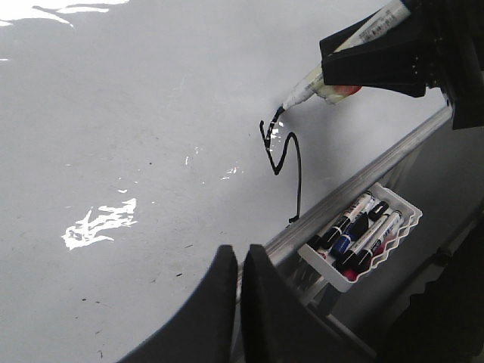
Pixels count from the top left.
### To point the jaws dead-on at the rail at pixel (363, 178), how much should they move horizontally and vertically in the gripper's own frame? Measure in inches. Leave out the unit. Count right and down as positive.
(5.0, 2.8)

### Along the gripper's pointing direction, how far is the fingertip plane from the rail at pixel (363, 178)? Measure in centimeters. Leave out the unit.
25.3

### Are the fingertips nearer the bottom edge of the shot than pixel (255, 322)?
no

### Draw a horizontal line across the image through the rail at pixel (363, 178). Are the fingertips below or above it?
below

